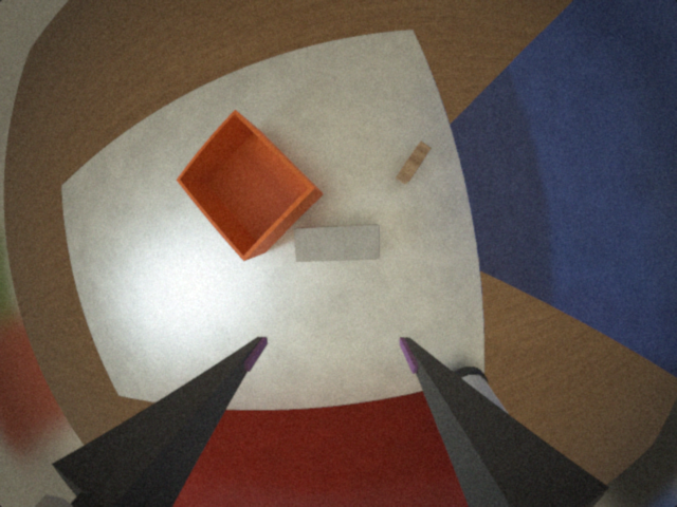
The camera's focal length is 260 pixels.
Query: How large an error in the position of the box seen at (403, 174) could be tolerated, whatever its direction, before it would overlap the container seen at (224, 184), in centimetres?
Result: 10.6 centimeters
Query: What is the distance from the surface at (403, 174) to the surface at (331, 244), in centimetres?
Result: 13.1 centimeters
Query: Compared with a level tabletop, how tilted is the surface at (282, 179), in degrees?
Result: 0 deg
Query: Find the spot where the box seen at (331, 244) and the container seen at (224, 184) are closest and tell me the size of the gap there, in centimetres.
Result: 1.1 centimeters
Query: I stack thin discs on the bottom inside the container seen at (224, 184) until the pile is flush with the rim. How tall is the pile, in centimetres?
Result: 7.5 centimeters
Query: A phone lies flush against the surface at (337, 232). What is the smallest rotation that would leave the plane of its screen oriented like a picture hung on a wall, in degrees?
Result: 89 deg
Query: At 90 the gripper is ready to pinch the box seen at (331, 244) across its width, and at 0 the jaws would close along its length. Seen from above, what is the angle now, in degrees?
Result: 2 deg
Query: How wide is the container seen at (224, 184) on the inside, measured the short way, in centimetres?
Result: 11.7 centimeters
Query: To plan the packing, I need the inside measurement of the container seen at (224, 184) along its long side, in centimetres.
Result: 14.7 centimeters
